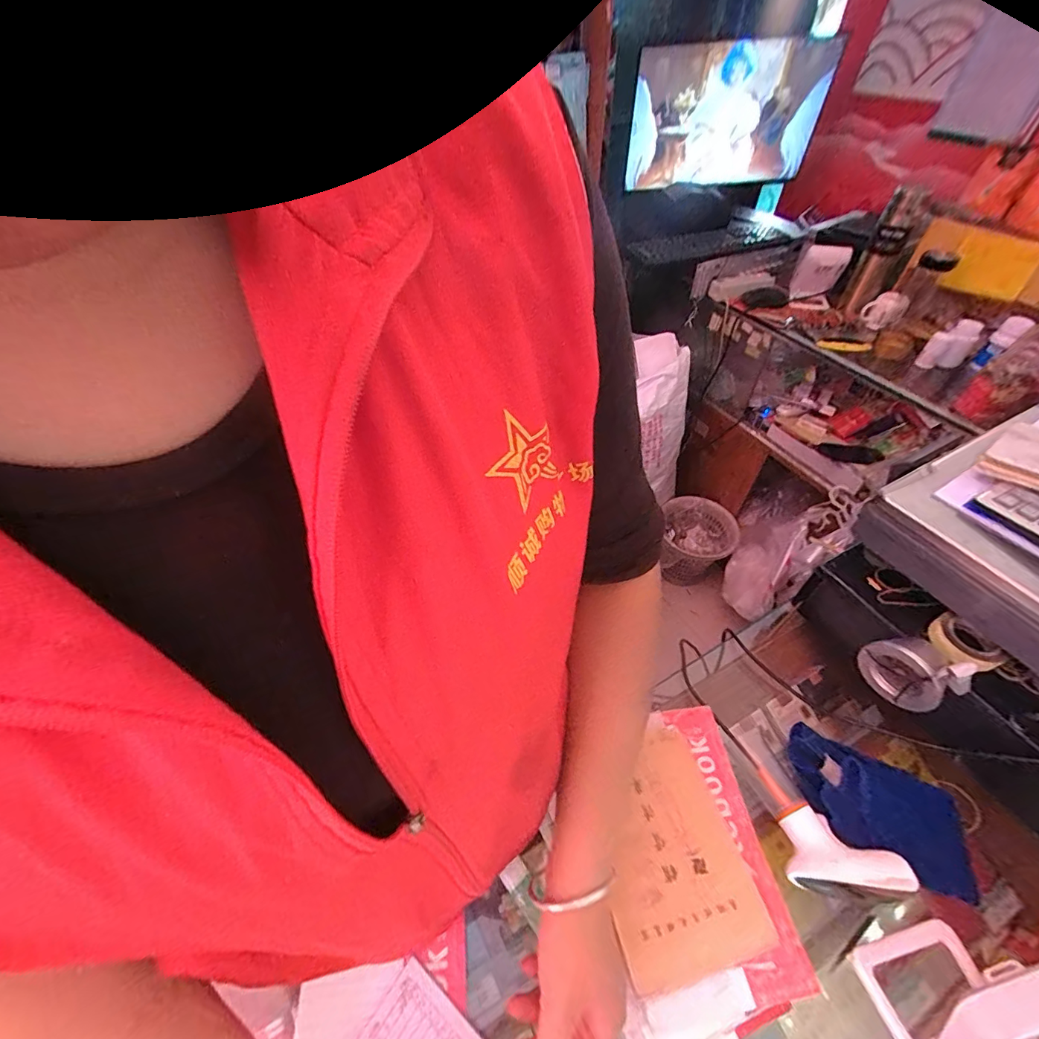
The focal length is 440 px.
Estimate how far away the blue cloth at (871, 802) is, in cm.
44.1
